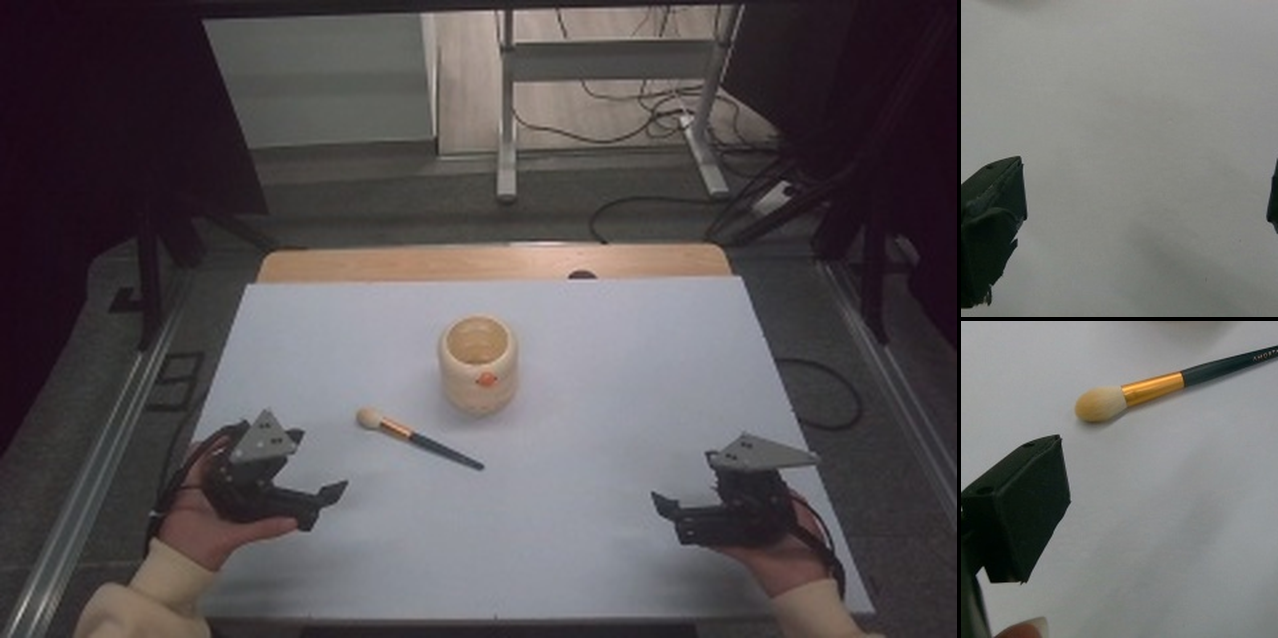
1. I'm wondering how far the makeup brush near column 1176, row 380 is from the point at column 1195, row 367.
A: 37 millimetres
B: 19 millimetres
B
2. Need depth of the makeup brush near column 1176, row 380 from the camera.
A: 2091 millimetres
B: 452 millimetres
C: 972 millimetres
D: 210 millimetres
D
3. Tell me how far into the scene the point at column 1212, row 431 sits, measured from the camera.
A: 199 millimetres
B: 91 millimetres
A
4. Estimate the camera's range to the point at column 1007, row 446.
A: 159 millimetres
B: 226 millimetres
B
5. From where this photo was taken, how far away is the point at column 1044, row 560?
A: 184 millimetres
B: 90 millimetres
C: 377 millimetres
A
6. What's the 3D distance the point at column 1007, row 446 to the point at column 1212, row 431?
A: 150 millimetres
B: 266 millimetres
A
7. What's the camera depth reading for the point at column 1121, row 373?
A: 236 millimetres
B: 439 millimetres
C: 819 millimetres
A
